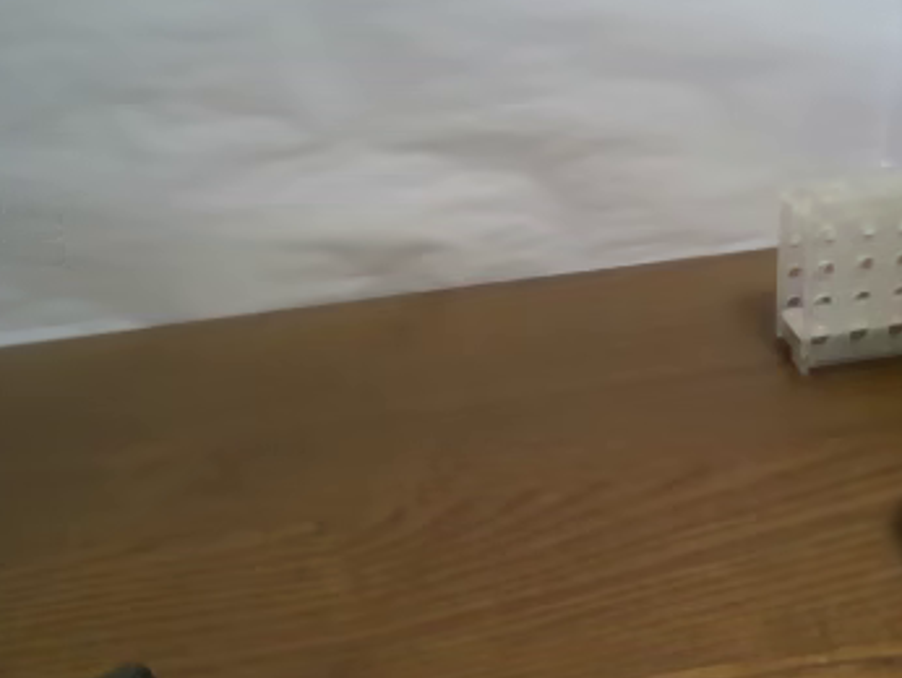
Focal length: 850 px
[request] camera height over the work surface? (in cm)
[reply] Approx. 24.4 cm
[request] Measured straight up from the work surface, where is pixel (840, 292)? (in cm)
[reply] Approx. 4.5 cm
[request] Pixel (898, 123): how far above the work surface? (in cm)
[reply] Approx. 8.1 cm
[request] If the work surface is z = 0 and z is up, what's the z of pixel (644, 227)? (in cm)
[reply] Approx. 2.7 cm
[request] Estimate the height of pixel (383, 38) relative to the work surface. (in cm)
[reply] Approx. 17.5 cm
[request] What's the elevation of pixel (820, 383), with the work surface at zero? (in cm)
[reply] Approx. 0.0 cm
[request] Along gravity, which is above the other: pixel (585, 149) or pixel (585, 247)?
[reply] Pixel (585, 149)
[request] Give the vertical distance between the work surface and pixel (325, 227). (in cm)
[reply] Approx. 5.6 cm
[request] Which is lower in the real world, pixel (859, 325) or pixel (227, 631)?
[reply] Pixel (227, 631)
